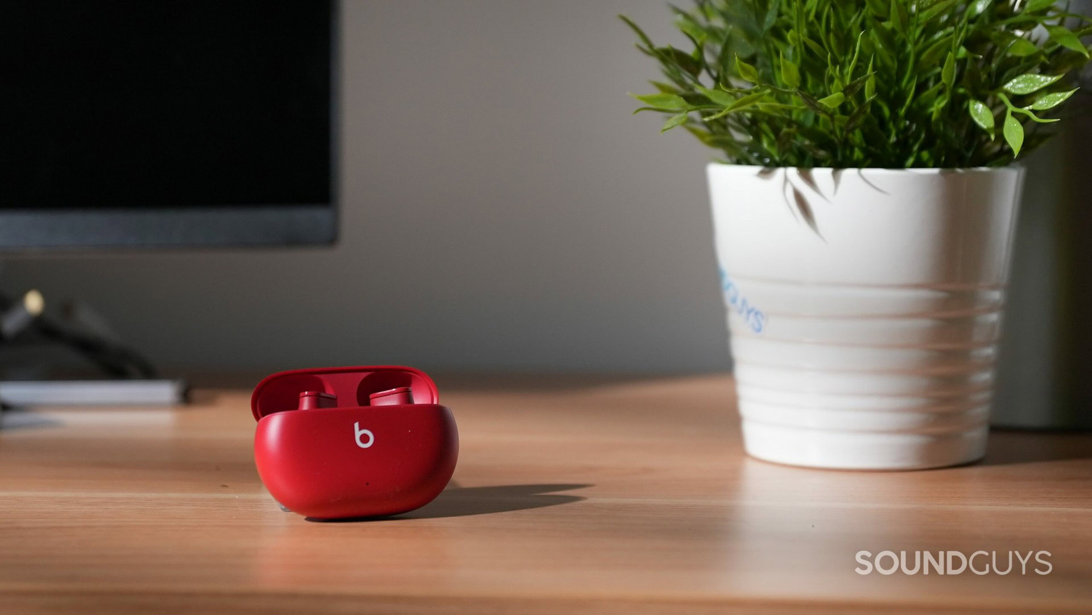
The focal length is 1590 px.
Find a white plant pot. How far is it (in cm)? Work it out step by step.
Pixel: (865, 310)
Opposite edges: (852, 170), (878, 467)
Apparent span = √((878 − 852)² + (467 − 170)²) = 298 px
True span ≈ 12.1 cm
Distance from the camera = focal length × true span ÷ apparent span = 1590 × 12.1 ÷ 298 = 64.6 cm
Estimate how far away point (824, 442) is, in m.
0.651
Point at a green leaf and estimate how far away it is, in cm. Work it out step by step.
Pixel: (739, 105)
Opposite edges: (706, 120), (766, 92)
Apparent span = √((766 − 706)² + (120 − 92)²) = 66 px
True span ≈ 2.6 cm
Distance from the camera = focal length × true span ÷ apparent span = 1590 × 2.6 ÷ 66 = 62.6 cm
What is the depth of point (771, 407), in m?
0.666
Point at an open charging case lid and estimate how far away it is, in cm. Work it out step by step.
Pixel: (340, 387)
Opposite edges: (250, 397), (431, 380)
Apparent span = √((431 − 250)² + (397 − 380)²) = 182 px
True span ≈ 6.8 cm
Distance from the camera = focal length × true span ÷ apparent span = 1590 × 6.8 ÷ 182 = 59.4 cm
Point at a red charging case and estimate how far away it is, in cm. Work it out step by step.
Pixel: (353, 440)
Opposite edges: (255, 434), (458, 447)
Apparent span = √((458 − 255)² + (447 − 434)²) = 203 px
True span ≈ 7.2 cm
Distance from the camera = focal length × true span ÷ apparent span = 1590 × 7.2 ÷ 203 = 56.4 cm
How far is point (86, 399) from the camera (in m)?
0.806
